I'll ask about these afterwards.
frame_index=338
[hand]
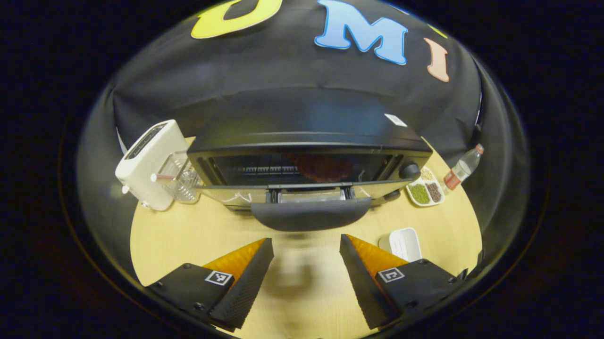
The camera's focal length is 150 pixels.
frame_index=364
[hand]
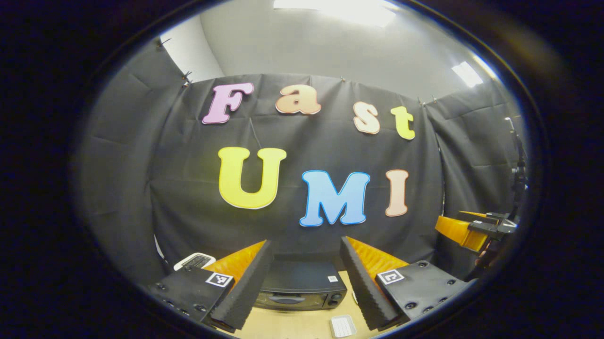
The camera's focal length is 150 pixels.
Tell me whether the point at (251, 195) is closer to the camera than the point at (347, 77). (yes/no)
yes
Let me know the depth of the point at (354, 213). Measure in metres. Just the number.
0.550
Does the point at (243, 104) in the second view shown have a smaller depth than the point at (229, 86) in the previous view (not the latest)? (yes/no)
no
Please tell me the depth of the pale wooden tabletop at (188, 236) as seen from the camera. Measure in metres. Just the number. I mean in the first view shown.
0.212
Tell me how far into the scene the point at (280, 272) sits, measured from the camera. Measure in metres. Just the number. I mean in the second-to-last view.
0.186
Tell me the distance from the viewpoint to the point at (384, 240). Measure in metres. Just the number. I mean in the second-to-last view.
0.205
